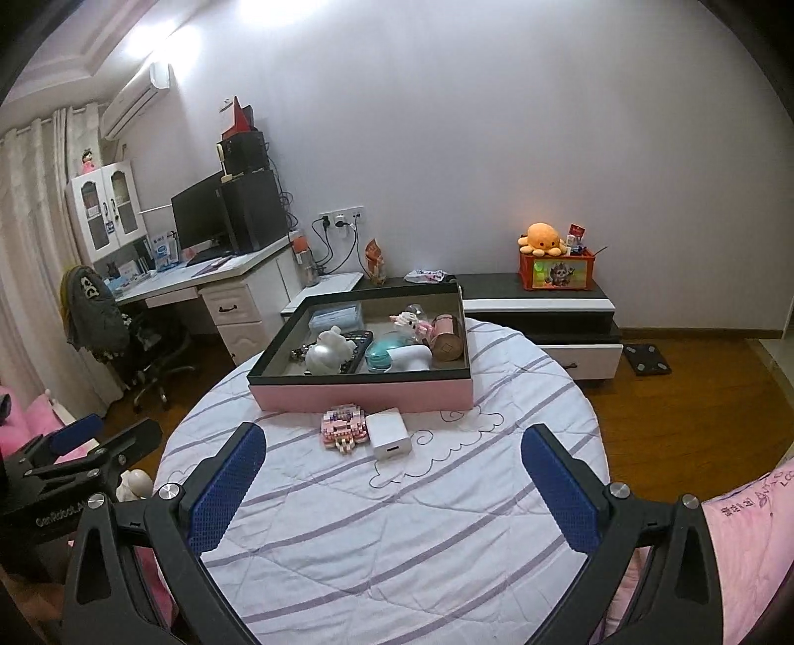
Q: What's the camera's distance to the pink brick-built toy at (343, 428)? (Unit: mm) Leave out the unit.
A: 319
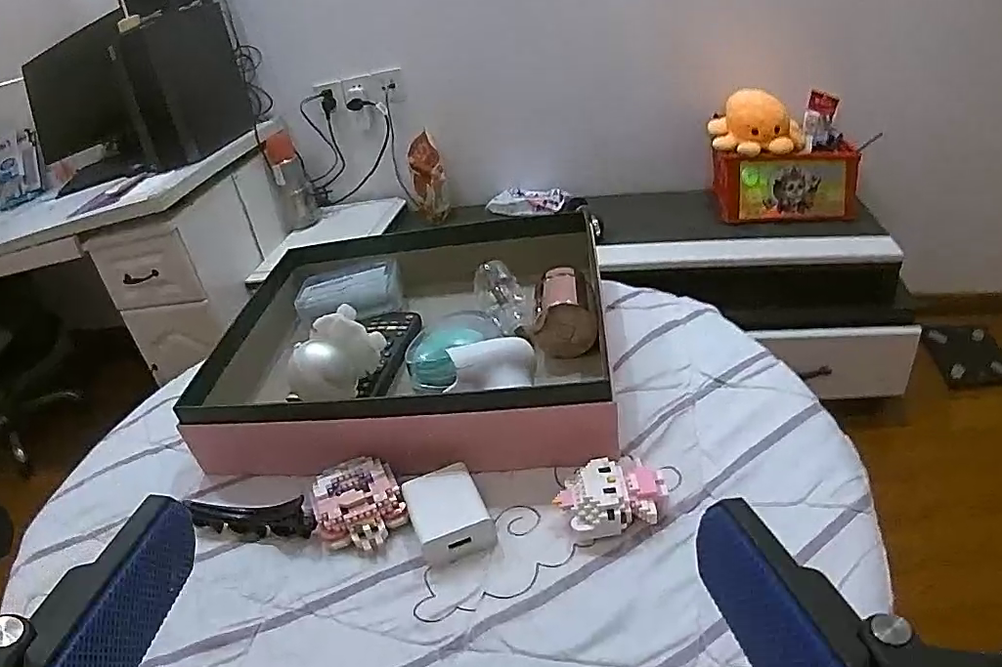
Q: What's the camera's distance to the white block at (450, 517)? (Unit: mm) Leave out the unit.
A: 302
